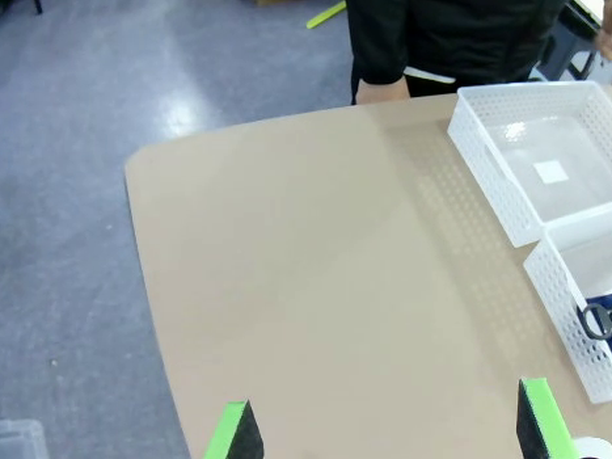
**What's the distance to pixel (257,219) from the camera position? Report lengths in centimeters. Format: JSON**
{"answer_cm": 52.9}

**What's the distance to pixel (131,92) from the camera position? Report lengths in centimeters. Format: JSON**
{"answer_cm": 183.6}

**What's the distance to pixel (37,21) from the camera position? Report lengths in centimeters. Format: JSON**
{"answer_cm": 205.5}

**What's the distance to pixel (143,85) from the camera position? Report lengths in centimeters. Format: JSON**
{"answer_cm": 185.9}

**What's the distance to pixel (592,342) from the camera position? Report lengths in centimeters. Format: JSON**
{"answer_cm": 43.2}

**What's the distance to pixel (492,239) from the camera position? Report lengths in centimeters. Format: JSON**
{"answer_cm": 55.3}

